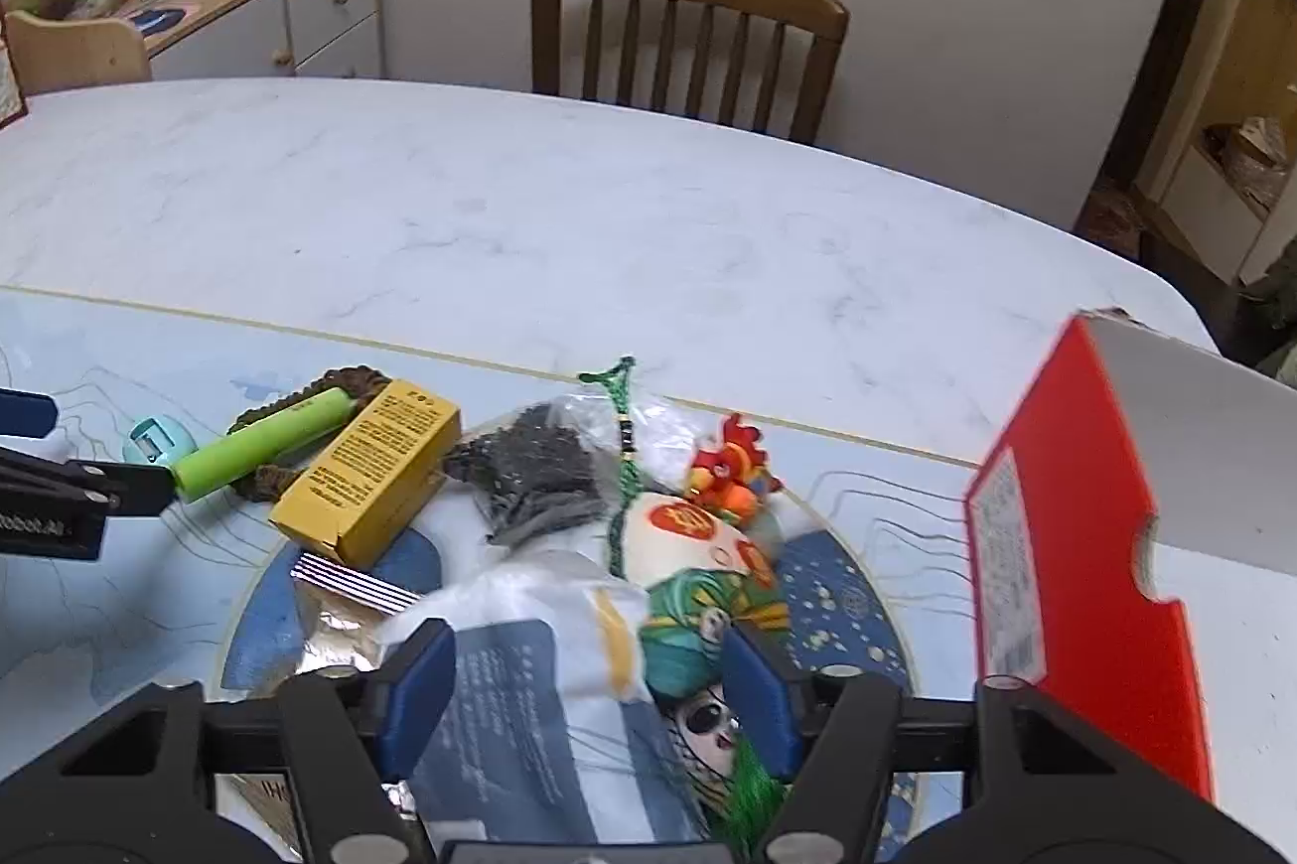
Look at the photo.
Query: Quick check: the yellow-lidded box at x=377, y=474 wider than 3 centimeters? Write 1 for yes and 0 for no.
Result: 1
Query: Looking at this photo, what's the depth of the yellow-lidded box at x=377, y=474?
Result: 0.252 meters
